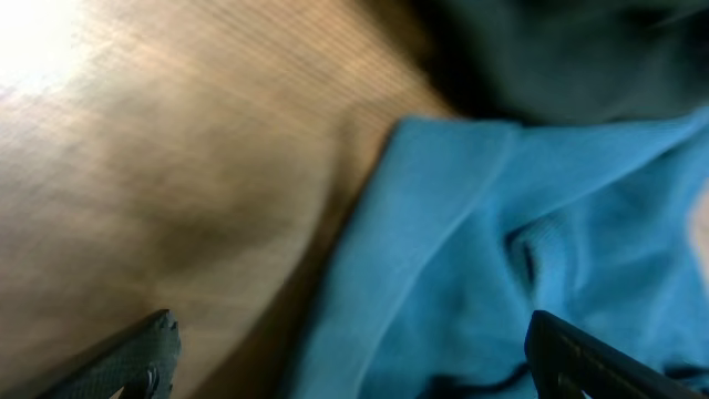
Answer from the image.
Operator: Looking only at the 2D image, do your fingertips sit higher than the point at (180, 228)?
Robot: No.
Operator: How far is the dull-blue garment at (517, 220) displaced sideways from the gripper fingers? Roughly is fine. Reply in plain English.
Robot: 62 millimeters right to line up with the dull-blue garment.
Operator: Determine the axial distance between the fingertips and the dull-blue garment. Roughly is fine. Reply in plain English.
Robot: The dull-blue garment: 47 millimeters.
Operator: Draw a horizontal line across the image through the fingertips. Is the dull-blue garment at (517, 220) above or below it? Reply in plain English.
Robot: The dull-blue garment at (517, 220) appears above the fingertips in the image.
